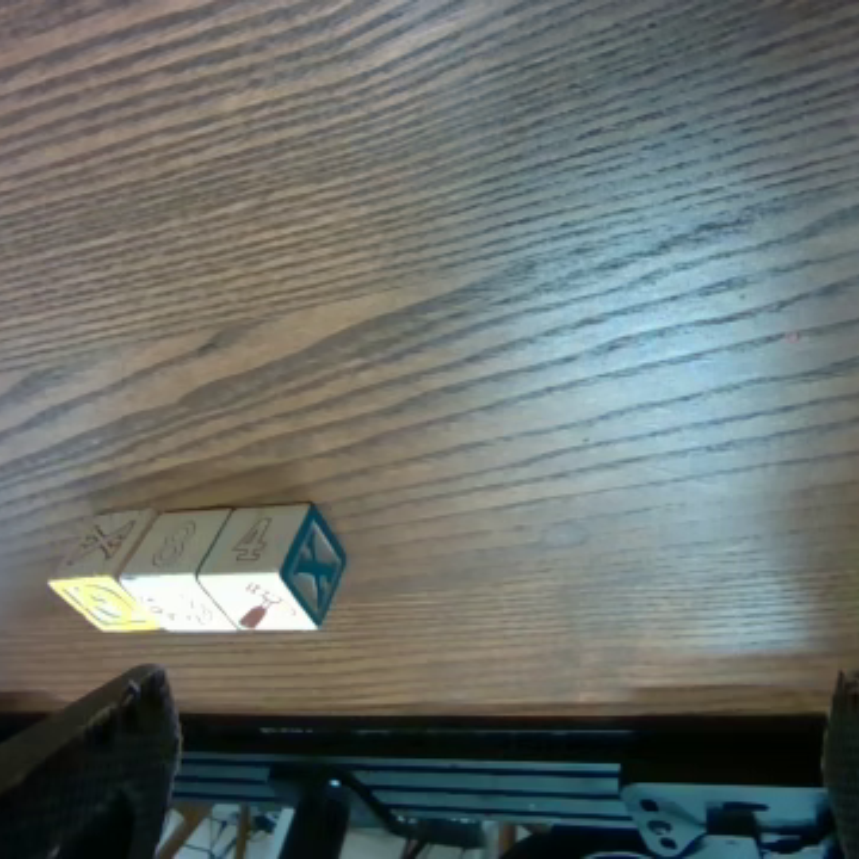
To get my fingers lined up with the printed pale block at (82, 583), which way and how far do I move sideways? (Unit: centimeters) Reply in plain English.
My estimate is 13.9 cm to the left.
Would moving the gripper 32 cm in its pointing direction leave it still before the printed pale block at (82, 583)?
Nope.
